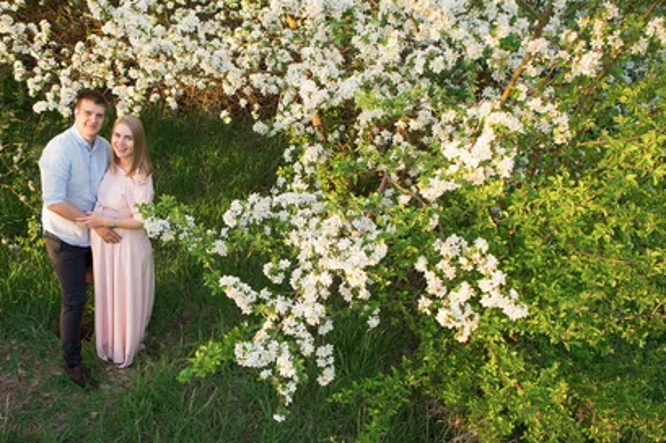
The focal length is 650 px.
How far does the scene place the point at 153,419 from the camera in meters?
4.19

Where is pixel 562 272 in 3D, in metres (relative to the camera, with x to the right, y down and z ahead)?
(1.16, 0.26, 3.38)

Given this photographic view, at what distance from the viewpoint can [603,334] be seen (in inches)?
138

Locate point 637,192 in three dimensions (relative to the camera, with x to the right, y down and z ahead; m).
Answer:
(1.51, -0.14, 3.35)

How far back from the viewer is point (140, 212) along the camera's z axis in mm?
3667

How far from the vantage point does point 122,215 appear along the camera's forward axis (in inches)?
167

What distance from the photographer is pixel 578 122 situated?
3.43 metres

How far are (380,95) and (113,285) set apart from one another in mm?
2193

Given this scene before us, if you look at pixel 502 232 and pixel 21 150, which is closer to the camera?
pixel 502 232

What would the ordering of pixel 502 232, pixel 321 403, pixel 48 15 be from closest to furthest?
pixel 502 232 → pixel 321 403 → pixel 48 15

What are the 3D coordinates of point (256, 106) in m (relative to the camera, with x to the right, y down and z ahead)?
(-0.64, -0.95, 5.41)

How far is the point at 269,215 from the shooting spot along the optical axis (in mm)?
3840

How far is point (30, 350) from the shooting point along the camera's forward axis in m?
4.66

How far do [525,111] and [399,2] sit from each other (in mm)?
896

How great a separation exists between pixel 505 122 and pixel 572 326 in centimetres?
110

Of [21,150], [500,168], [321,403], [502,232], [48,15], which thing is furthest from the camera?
[48,15]

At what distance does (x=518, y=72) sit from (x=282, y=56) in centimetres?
177

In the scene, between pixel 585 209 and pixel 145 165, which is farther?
pixel 145 165

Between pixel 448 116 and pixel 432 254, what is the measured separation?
76 centimetres

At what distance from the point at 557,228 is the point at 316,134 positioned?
7.26 ft

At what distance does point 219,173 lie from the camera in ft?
21.5

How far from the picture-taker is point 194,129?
706cm
